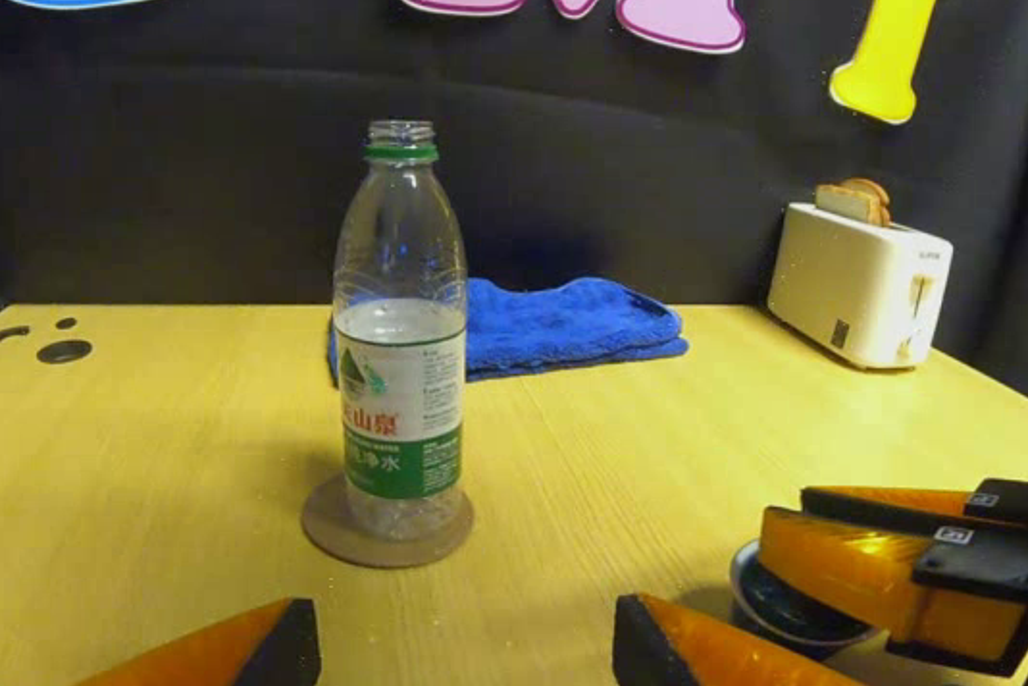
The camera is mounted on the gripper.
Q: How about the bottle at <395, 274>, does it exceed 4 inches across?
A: no
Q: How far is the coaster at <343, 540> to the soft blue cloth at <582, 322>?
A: About 14.8 inches, straight-line.
